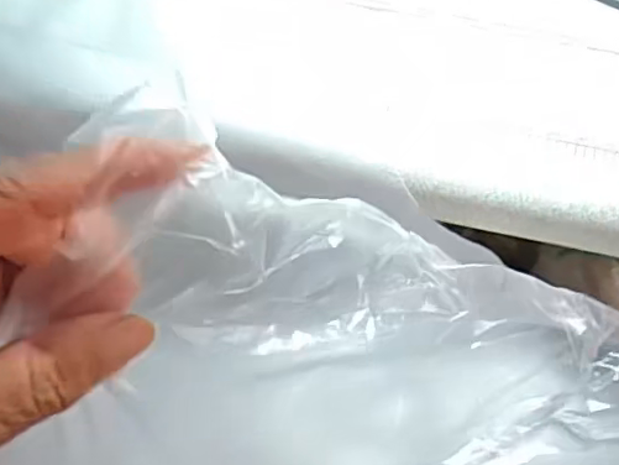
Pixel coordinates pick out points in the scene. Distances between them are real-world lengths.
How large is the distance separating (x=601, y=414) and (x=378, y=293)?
0.134 m

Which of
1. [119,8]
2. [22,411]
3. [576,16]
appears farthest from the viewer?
[119,8]

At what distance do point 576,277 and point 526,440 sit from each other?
0.249 m

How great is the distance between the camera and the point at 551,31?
37.3 centimetres

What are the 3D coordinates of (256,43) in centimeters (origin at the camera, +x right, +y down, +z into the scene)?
(-2.7, -10.5, 40.3)

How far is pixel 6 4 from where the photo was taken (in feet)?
1.374

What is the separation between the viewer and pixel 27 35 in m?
0.414

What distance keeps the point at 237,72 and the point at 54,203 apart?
224 millimetres

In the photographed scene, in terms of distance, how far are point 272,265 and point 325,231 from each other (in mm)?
22

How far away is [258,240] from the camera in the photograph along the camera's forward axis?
0.208m

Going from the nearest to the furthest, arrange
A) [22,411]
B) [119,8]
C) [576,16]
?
[22,411]
[576,16]
[119,8]

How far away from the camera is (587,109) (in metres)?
0.348

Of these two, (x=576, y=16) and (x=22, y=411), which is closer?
(x=22, y=411)

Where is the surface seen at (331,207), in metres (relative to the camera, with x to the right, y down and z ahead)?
(0.008, -0.008, 0.225)

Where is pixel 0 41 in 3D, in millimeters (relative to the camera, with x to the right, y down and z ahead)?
(-160, -103, 413)

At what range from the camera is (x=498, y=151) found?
1.170 feet

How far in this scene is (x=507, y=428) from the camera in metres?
0.289

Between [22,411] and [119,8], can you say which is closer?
[22,411]

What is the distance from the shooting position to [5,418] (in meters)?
0.183

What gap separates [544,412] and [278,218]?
0.157 metres

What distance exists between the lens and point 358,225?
0.759 feet

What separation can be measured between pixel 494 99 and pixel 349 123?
0.080m
